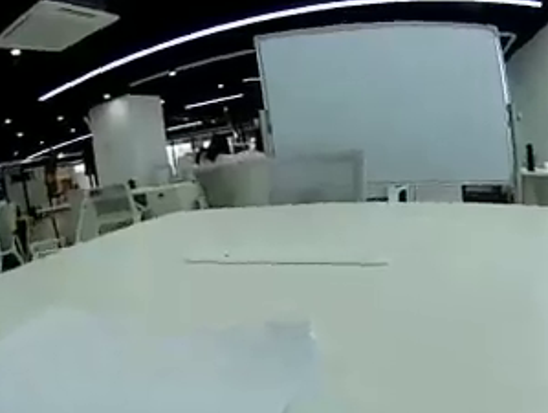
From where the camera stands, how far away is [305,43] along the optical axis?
130.7 cm

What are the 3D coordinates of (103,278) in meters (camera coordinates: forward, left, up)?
(0.527, 0.253, -0.099)

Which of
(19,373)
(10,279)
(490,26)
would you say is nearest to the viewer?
(19,373)

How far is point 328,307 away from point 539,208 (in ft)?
2.561

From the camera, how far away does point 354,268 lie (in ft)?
1.479

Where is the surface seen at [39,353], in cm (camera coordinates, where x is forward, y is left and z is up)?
(28.0, 21.0, -12.2)

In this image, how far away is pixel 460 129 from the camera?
1.240 meters

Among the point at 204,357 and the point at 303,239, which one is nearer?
the point at 204,357

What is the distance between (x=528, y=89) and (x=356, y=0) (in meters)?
2.802

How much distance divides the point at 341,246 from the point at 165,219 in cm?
68.6

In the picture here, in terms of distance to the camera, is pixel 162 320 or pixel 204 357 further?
pixel 162 320

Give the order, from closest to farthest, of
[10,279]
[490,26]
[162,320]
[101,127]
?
[162,320] → [10,279] → [490,26] → [101,127]

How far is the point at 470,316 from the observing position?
28.7 cm

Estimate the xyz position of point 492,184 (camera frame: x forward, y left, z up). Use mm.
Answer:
(1240, -782, 116)

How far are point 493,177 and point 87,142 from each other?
5.352 m

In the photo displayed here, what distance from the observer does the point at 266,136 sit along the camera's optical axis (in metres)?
1.385

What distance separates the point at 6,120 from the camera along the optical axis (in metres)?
4.796

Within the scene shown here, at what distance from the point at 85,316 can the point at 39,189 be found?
18.376ft

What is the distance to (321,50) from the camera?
4.264ft

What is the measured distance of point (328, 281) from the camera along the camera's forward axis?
16.09 inches

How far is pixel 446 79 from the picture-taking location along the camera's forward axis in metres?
1.226

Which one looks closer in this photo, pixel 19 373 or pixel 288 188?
pixel 19 373

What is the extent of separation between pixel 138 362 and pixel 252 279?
0.203 metres
